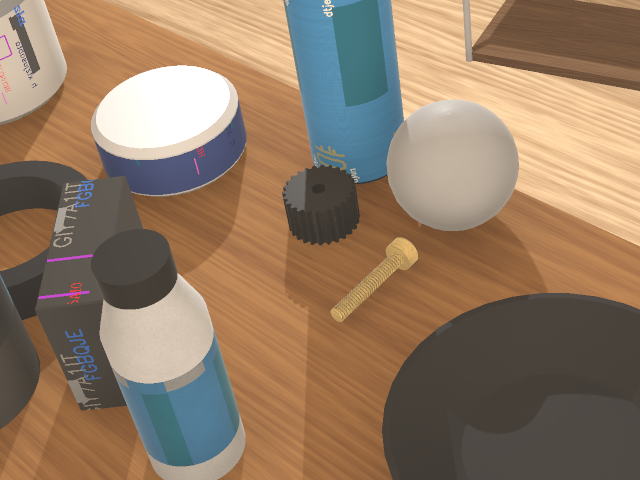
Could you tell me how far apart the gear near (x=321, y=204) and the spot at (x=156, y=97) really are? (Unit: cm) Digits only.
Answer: 13.2
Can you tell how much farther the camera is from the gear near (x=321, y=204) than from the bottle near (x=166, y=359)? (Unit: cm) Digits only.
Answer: 14.3
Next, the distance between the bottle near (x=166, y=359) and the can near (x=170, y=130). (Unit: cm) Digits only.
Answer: 21.5
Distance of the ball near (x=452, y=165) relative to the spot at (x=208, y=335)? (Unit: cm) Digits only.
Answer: 15.6
